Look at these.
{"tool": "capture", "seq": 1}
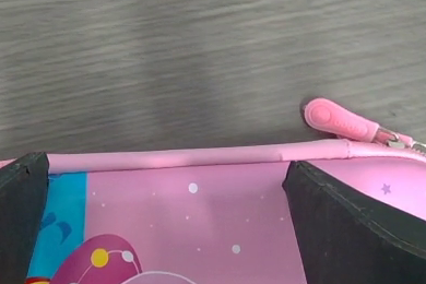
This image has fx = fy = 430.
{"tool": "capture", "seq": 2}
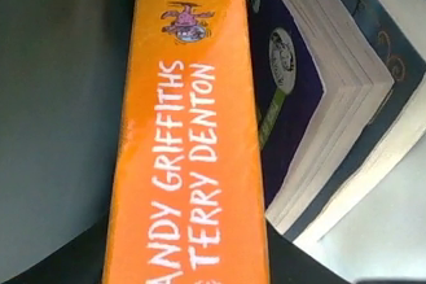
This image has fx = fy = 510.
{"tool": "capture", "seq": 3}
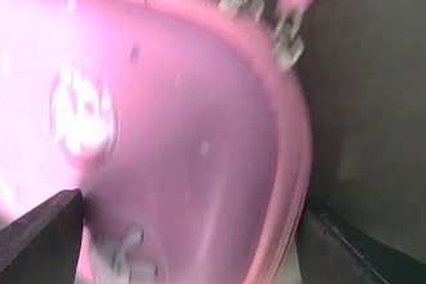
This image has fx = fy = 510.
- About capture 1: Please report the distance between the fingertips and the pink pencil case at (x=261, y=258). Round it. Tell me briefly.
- Measured at the fingertips, my distance to the pink pencil case at (x=261, y=258) is 4 cm.
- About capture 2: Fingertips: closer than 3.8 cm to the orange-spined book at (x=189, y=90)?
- no
